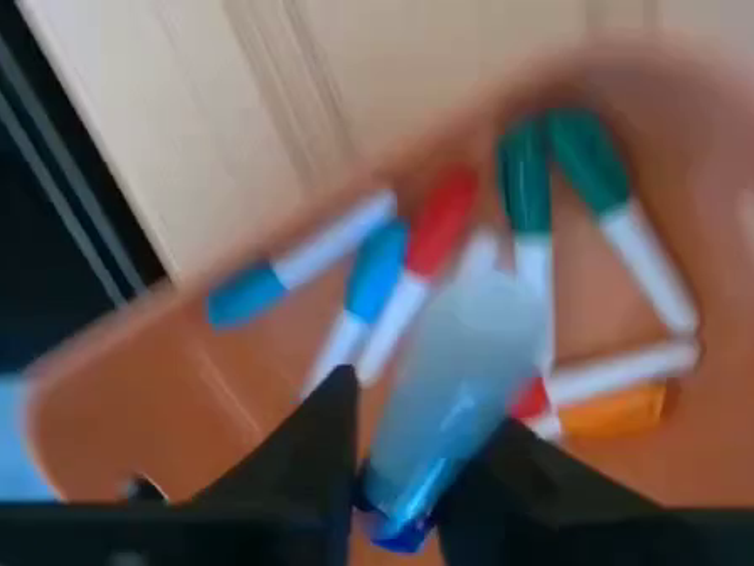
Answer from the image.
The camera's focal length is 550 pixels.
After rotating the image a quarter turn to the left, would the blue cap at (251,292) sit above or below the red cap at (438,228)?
Below.
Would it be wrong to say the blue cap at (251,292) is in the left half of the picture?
No.
